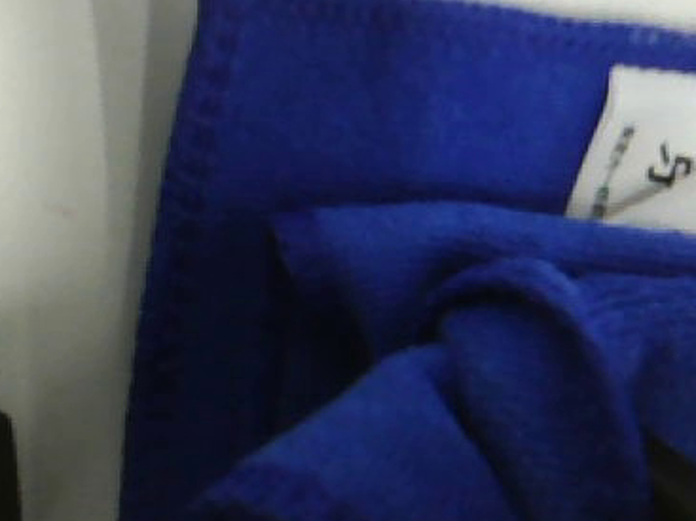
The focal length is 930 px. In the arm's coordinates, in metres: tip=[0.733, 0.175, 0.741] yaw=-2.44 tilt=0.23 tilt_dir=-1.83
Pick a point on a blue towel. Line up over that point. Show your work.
Blue towel: at (406, 372)
Where the gripper would land: (286, 477)
Offset right in the image ≈ 0.009 m
Offset up in the image ≈ 0.021 m
Image right, in the arm's axes = (cos(yaw), sin(yaw)) = (cos(-2.44), sin(-2.44)) = (-0.764, -0.645)
Image up, in the arm's axes = (-sin(yaw), cos(yaw)) = (0.645, -0.764)
Move = offset right * image right + offset up * image up = 0.009 * (-0.764, -0.645) + 0.021 * (0.645, -0.764) = (0.007, -0.022) m
Target = tip + move = (0.733, 0.175) + (0.007, -0.022) = (0.740, 0.153) m
Length of the move = sqrt(0.007^2 + (-0.022)^2) = 0.023 m
Lined up before moving (within 0.02 m)? 0.023 >= 0.02, so no
